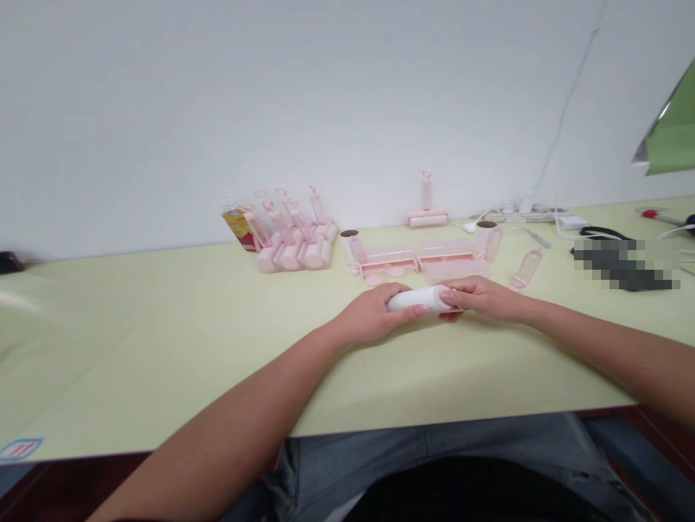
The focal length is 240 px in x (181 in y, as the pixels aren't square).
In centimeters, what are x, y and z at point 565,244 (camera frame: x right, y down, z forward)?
(49.3, -5.0, 45.2)

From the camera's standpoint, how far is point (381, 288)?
33.4 cm

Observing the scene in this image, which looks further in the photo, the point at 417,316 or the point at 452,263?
the point at 452,263

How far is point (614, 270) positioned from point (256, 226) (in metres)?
0.723

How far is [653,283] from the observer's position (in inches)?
11.88

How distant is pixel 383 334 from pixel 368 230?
47.4 centimetres

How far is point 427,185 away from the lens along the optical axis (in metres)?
0.591

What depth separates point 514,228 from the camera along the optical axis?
54.4 centimetres

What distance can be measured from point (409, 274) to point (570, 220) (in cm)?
47.6

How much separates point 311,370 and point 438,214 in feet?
1.926

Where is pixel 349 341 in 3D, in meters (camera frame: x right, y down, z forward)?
(0.005, 0.132, 0.294)

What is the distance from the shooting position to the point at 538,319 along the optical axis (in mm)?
242

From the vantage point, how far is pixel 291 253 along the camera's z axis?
56.7cm

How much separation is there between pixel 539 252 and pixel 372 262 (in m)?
0.313

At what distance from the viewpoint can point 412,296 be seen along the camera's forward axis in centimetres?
33.0

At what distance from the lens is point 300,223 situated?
0.551 meters

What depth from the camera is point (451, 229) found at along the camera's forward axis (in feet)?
1.995

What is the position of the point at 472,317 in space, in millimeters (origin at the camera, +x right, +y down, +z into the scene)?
(195, 118, 337)

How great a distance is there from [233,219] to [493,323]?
0.654m
